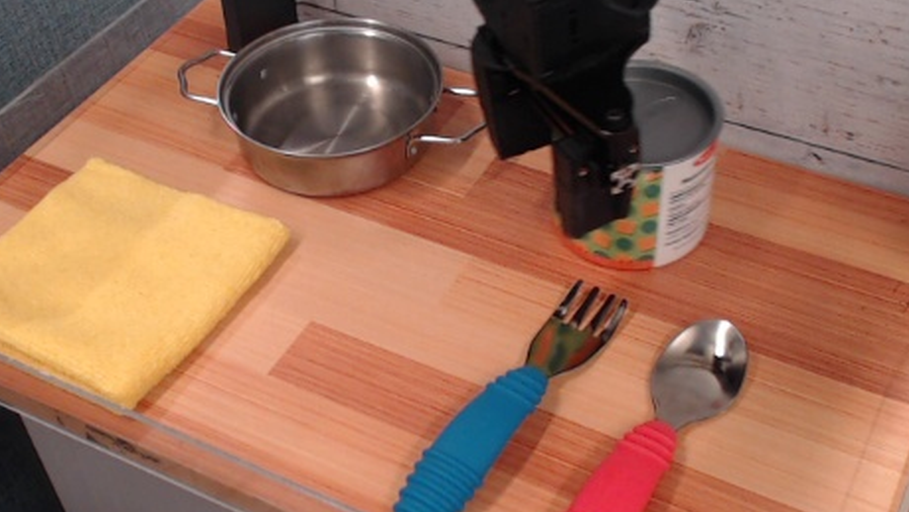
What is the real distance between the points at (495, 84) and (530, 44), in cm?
5.6
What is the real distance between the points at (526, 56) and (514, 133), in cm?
7.0
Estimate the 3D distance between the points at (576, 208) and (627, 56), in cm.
5.6
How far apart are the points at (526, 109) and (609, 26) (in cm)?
7.2
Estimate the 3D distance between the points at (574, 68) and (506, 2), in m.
0.032
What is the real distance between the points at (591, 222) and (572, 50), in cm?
6.8
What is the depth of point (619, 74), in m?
0.409
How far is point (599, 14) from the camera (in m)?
0.406
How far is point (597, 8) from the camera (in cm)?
40.3
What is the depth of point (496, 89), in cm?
46.1
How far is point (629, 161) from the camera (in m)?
0.406
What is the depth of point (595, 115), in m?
0.397
